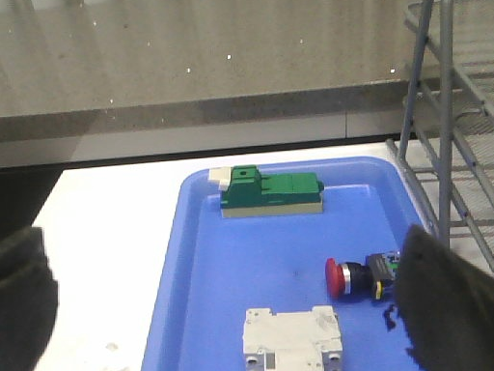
Work out how far the gripper fingertips are from the rack at (491, 115). Answer in a sentence. Answer: I'd put it at 29.7 cm.
By how much should the gripper move forward to bring its tips level with the blue tray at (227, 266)? Tell me briefly. Answer: Approx. 32.5 cm.
